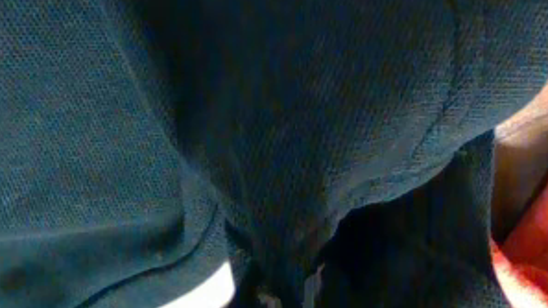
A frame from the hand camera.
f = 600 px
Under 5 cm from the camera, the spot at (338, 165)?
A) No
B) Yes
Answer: A
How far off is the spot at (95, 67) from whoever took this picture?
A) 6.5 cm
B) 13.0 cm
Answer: B
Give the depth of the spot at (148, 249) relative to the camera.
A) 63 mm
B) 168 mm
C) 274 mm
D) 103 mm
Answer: B
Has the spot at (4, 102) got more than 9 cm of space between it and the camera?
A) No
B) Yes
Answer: B
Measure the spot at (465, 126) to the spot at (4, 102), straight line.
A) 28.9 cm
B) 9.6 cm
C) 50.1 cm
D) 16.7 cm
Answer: B
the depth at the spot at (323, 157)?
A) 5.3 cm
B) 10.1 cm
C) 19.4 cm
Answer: B
